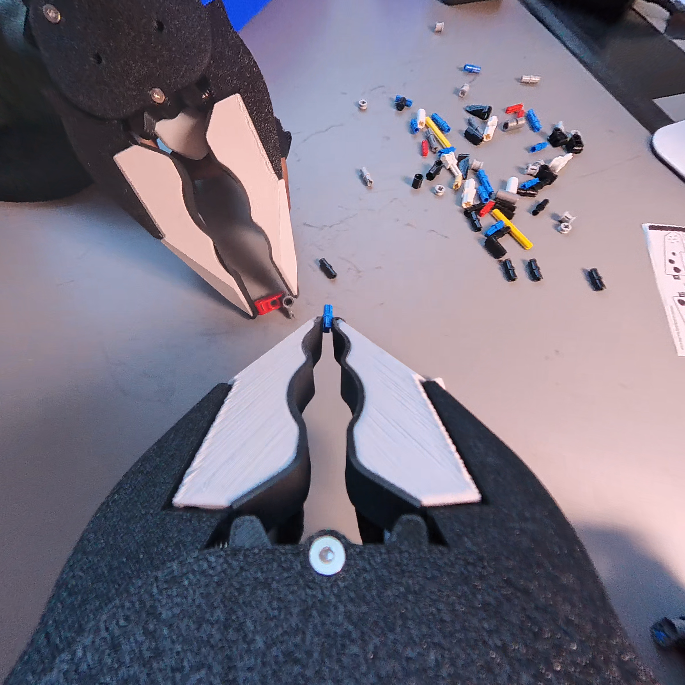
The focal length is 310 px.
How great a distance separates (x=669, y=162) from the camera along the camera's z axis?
27.3cm

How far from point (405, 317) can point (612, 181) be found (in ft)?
0.709

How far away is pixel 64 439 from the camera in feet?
0.541

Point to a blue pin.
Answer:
(327, 317)

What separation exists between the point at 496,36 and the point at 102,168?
1.355 feet

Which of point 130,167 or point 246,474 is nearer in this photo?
point 246,474

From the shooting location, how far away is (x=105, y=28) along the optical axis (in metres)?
0.134

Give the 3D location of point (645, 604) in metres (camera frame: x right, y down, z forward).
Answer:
(0.142, 0.124, 0.149)

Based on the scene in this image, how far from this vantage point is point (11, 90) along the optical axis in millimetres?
212

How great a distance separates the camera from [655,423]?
186mm

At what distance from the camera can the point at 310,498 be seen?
0.526 ft

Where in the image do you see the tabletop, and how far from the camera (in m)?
(78,384), 0.178 m

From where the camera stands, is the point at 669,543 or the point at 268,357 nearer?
the point at 268,357

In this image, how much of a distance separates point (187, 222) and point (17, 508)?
0.171 meters

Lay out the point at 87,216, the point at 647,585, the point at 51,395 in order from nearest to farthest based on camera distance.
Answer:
the point at 647,585 → the point at 51,395 → the point at 87,216

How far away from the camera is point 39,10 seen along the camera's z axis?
12.9cm

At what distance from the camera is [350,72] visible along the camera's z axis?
12.37 inches

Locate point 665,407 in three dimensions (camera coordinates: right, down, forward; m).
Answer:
(0.188, 0.039, 0.190)

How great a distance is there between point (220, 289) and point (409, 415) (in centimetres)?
14.7
